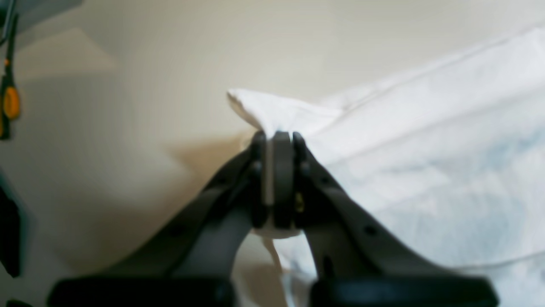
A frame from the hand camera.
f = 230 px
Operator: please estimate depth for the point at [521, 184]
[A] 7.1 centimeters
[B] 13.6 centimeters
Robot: B
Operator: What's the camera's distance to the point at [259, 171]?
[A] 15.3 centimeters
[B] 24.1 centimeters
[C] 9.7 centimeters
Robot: C
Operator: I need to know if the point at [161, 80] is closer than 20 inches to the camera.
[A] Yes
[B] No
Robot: A
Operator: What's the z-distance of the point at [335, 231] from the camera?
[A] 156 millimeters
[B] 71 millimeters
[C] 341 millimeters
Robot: B
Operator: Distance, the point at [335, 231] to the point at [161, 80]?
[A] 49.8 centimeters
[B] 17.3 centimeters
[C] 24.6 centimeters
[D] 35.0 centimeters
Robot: C
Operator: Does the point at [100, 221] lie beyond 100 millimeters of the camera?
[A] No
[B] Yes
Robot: B
